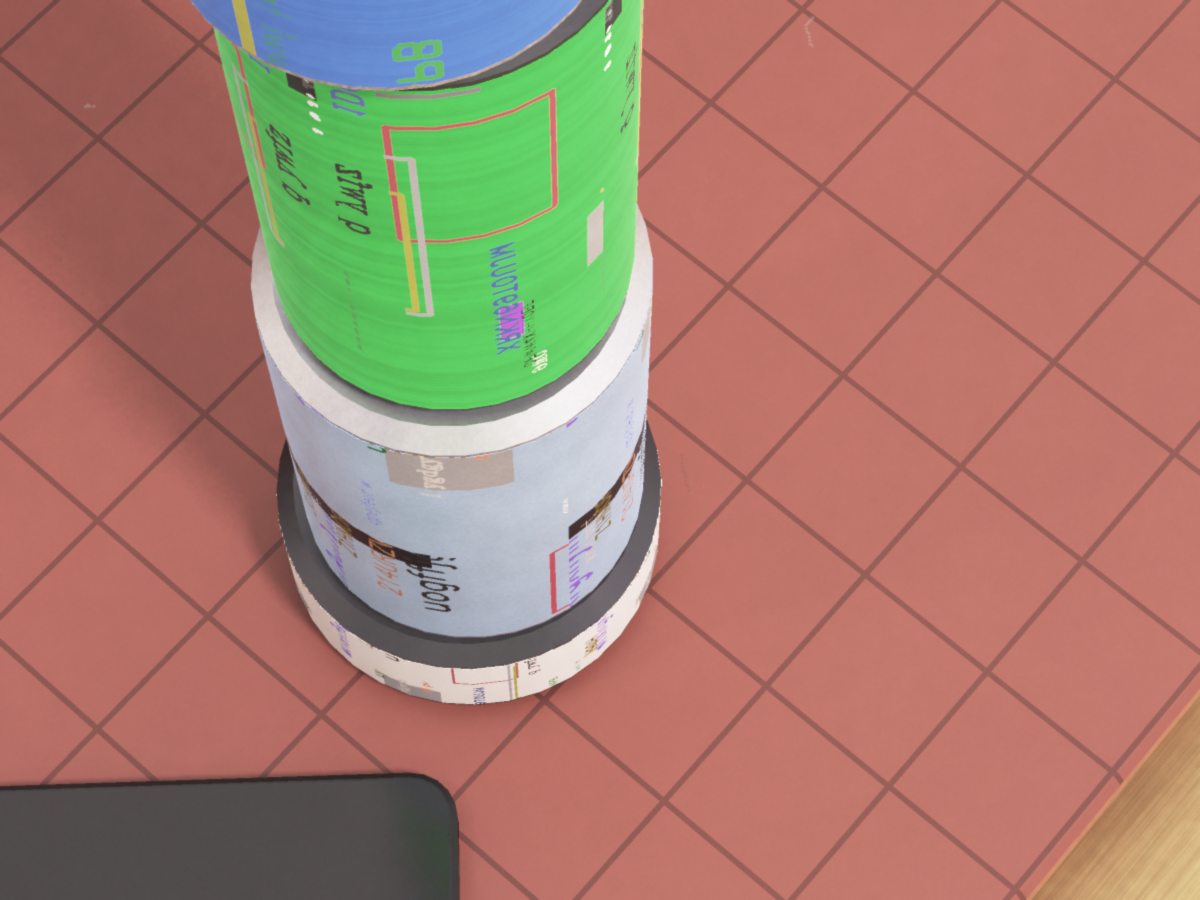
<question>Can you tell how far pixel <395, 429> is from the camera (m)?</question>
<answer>0.50 m.</answer>
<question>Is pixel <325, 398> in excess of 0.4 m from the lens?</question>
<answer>Yes.</answer>
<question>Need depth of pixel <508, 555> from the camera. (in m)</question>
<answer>0.55 m.</answer>
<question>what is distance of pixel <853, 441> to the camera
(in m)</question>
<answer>0.65 m.</answer>
